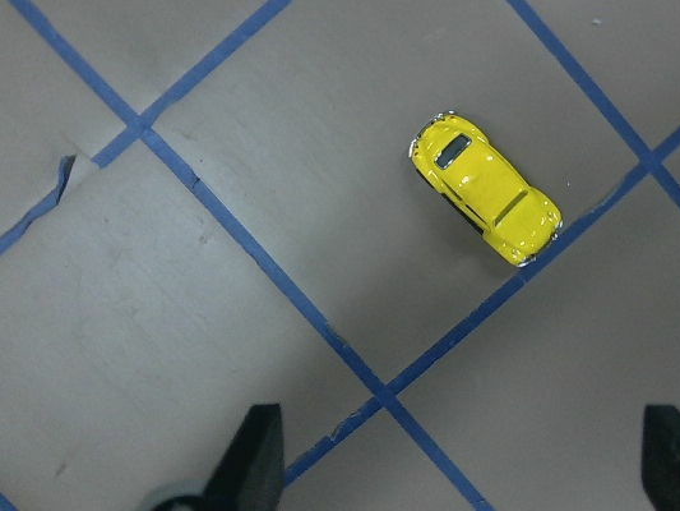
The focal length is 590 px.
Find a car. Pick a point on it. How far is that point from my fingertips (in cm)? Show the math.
Where the fingertips would meet: pixel (457, 419), depth ~ 16.0 cm
Car: pixel (517, 220), depth ~ 36.7 cm
Forward = object depth - fingertip depth = 36.7 - 16.0 = 20.7 cm
Right of the fingertips ~ 5.3 cm
Down from the fingertips ~ -4.9 cm
Total distance = sqrt(forward**2 + right**2 + down**2) = sqrt(20.7**2 + 5.3**2 + (-4.9)**2) = 21.9 cm
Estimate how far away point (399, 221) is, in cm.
39.5
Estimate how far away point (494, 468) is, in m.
0.409
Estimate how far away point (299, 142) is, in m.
0.387
